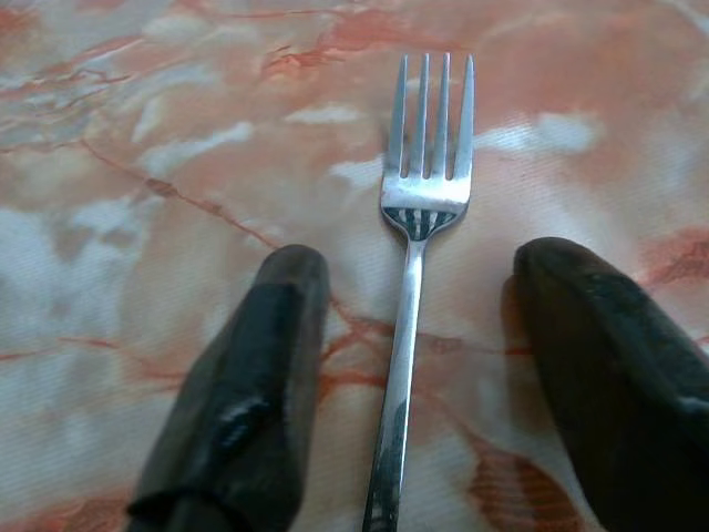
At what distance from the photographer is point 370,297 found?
108mm

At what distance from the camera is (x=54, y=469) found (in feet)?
0.316

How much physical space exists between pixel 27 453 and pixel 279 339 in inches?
2.95

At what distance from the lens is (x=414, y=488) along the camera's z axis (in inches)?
3.33

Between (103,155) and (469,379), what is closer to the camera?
(469,379)

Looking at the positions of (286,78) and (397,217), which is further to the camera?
(286,78)

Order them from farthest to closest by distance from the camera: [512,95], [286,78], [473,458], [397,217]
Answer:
[286,78] → [512,95] → [397,217] → [473,458]

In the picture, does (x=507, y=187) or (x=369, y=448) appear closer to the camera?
(x=369, y=448)

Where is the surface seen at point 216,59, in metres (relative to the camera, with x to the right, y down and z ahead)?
(-0.054, -0.078, 0.171)

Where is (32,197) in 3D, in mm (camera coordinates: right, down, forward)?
(-106, -21, 144)

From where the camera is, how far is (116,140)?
0.154 m

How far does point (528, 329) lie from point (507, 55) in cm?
9.9

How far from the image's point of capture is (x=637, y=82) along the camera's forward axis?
135 millimetres

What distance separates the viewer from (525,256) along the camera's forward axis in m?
0.099

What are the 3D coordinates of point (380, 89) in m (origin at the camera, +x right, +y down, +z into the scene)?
(0.008, -0.057, 0.148)

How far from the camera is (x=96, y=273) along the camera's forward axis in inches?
4.85

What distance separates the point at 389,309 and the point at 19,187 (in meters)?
0.132

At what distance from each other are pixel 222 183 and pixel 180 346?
0.052 metres

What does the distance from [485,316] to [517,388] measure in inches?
0.67

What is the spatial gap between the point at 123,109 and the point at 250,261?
0.301ft

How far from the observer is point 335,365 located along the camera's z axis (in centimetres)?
10.0

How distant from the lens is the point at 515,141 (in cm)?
12.8

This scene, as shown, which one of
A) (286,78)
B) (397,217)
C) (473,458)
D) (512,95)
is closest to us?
(473,458)
